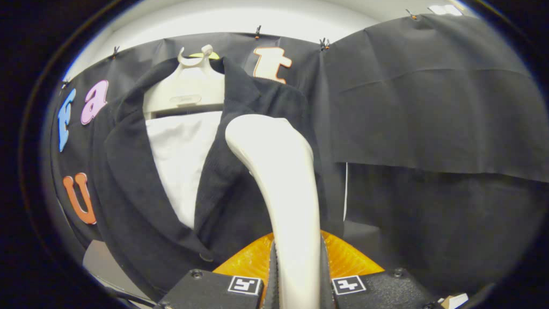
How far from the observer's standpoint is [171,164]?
19.6 centimetres

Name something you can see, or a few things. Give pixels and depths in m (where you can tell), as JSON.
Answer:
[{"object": "cream plastic hanger", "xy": [189, 88]}, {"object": "dark jacket", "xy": [130, 193]}, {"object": "white shirt", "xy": [183, 156], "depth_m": 0.202}, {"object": "black cloth wall", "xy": [435, 102], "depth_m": 0.299}, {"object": "garment steamer", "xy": [285, 204], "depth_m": 0.107}]

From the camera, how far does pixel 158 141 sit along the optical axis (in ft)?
0.630

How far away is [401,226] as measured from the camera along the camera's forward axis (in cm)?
48.6

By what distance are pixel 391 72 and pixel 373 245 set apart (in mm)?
865

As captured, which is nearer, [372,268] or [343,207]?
[372,268]

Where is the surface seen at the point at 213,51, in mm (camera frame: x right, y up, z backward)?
(-305, 539, -619)

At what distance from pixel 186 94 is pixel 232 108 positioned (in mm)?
82

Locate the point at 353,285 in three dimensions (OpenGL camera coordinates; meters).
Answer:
(0.033, -0.068, -0.049)

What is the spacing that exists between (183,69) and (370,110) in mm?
599

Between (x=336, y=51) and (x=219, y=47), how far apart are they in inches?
22.08

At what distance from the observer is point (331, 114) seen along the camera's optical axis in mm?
757

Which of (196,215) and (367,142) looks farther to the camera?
(367,142)

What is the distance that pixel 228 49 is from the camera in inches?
25.39

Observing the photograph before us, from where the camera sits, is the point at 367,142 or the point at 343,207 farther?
the point at 343,207

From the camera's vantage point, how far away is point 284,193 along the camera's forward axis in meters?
0.110

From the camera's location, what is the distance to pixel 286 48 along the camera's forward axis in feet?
2.449

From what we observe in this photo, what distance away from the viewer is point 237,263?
0.084 m
